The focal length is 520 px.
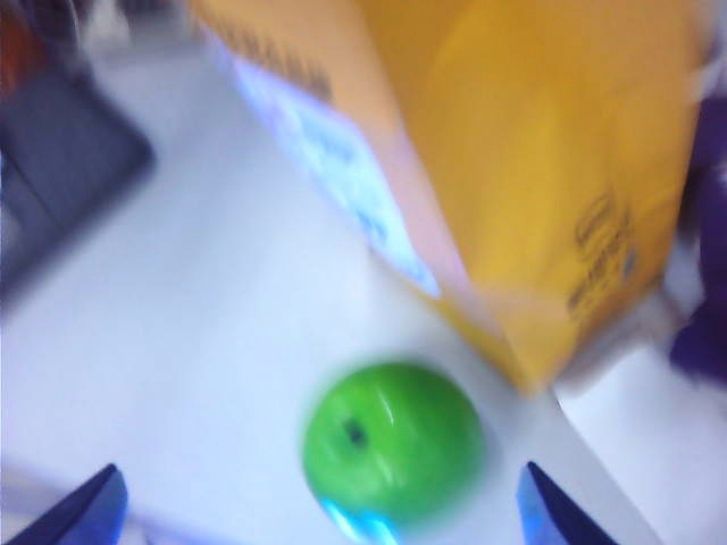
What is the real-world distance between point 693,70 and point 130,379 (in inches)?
14.09

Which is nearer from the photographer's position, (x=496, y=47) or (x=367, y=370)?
(x=496, y=47)

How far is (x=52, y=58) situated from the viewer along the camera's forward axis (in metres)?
0.62

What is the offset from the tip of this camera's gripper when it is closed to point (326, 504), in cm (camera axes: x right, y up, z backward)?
(-0.9, -6.0, -12.0)

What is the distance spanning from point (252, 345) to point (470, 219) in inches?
9.11

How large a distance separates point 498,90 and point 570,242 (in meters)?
0.07

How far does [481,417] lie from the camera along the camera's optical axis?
0.875 ft

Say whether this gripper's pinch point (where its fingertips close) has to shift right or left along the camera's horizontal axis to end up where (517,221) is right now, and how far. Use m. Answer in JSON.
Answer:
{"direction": "right", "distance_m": 0.052}

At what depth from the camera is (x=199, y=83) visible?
0.51m

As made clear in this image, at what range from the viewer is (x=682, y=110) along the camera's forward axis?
15.8 centimetres

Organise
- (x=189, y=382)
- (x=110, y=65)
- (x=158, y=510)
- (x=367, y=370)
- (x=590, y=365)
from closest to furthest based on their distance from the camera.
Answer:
(x=367, y=370) → (x=590, y=365) → (x=158, y=510) → (x=189, y=382) → (x=110, y=65)

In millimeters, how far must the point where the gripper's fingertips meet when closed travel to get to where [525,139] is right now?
95

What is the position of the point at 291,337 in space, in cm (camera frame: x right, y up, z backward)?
(-5.0, -4.3, -33.0)

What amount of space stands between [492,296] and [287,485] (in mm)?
179

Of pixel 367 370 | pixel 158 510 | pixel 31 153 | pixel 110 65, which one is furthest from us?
pixel 110 65

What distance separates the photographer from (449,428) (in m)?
0.22

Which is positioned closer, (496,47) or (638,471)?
(496,47)

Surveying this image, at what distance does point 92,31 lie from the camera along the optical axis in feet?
1.87

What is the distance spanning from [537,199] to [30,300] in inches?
17.38

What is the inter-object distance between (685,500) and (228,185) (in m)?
0.36

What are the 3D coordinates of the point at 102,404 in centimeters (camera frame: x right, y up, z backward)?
(-18.3, -9.2, -35.5)

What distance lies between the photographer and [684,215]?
0.25m

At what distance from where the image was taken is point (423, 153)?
118mm

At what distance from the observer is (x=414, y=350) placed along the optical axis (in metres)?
0.30

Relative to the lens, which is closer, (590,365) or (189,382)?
(590,365)

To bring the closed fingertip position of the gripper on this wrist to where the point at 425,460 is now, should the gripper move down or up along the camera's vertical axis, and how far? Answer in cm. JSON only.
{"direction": "down", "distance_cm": 3.9}

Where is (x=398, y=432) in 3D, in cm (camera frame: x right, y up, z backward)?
(1.1, -6.5, -21.0)
